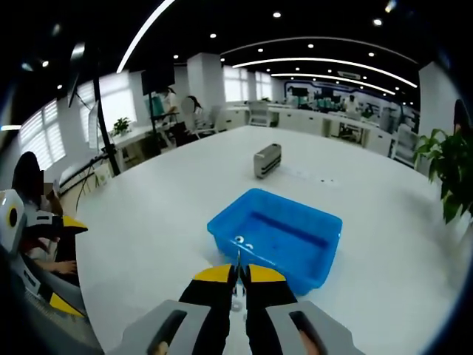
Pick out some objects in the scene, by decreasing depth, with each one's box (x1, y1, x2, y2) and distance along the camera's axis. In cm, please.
1. black monitor: [292, 87, 308, 97]; 438.4 cm
2. black monitor: [321, 87, 333, 98]; 404.2 cm
3. white cabinet: [225, 110, 247, 130]; 327.3 cm
4. white office chair: [248, 101, 271, 127]; 272.7 cm
5. white cabinet: [278, 112, 299, 131]; 242.2 cm
6. white cabinet: [300, 115, 323, 135]; 216.4 cm
7. green potted plant: [112, 118, 130, 135]; 215.6 cm
8. white office chair: [194, 106, 222, 139]; 212.6 cm
9. black monitor: [141, 63, 175, 95]; 126.9 cm
10. gray rectangular box: [253, 143, 282, 179]; 39.1 cm
11. blue plastic bin: [208, 189, 342, 295]; 23.2 cm

